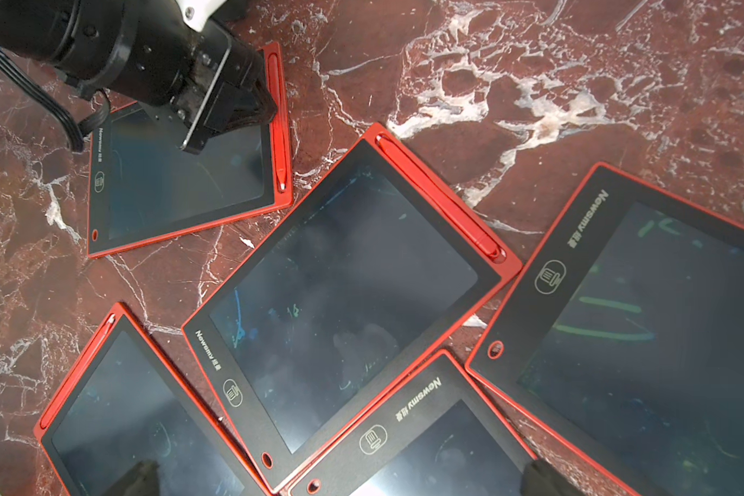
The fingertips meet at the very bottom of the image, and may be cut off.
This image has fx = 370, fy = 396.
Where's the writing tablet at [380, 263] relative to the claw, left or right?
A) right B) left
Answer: A
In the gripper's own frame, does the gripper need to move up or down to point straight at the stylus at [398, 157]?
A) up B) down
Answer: A
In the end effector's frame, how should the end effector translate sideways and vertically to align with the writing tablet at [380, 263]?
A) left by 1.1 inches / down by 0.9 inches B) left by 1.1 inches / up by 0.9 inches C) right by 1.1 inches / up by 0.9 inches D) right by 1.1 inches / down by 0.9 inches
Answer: D
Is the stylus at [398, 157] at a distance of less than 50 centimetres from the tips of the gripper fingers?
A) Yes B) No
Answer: A
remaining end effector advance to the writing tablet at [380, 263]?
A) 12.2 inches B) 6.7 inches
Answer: B
